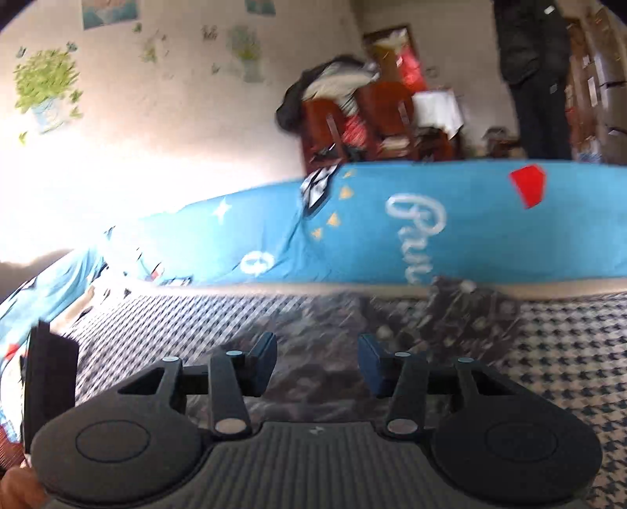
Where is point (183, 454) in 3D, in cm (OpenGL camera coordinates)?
(-2.6, -3.6, -4.5)

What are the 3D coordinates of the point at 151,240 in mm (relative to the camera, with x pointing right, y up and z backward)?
(-409, 77, -641)

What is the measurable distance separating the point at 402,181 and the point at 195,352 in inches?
15.27

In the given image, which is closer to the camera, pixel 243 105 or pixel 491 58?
pixel 243 105

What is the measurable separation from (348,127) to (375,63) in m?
2.802

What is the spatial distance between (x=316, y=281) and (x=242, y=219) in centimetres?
17.7

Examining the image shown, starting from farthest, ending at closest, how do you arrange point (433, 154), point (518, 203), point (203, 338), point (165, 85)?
point (433, 154) > point (165, 85) > point (203, 338) > point (518, 203)

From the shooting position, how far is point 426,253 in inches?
15.15

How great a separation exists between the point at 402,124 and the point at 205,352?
4.926 ft

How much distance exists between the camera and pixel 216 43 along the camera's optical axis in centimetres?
118.6

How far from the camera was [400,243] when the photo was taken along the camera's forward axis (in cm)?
39.7

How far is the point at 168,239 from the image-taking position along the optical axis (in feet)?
1.999

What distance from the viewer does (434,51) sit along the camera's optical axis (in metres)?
2.776

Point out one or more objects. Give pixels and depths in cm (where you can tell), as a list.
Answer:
- garment (450, 321): 26.9 cm
- long blue printed cushion (470, 235): 35.2 cm
- bed cover (568, 352)

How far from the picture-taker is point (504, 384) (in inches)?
2.64

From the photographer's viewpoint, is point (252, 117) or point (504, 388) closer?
point (504, 388)

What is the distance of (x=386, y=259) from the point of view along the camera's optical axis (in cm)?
41.0

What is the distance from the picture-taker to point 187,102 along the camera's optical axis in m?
1.164
